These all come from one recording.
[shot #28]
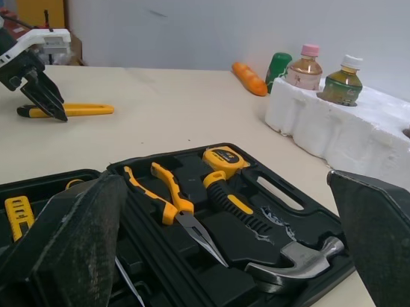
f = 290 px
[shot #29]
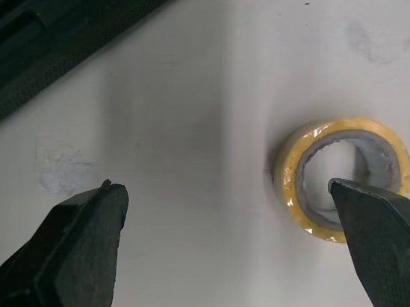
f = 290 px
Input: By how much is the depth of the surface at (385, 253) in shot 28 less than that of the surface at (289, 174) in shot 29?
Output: 3.4 cm
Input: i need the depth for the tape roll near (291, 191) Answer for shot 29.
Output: 10.3 cm
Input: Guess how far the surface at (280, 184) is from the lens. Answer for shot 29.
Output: 10.6 cm
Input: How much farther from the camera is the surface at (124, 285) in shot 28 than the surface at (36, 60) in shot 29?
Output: 10.4 cm
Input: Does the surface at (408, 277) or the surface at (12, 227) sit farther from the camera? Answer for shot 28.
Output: the surface at (12, 227)
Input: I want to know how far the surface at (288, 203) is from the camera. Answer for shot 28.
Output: 34.3 cm
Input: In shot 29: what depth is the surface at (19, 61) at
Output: 10.6 cm
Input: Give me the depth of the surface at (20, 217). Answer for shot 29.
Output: 12.5 cm
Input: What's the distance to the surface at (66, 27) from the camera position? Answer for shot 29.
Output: 10.4 cm
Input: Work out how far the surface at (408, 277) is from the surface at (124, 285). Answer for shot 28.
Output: 19.3 cm
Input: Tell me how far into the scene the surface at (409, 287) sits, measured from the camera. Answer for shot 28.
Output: 6.0 cm
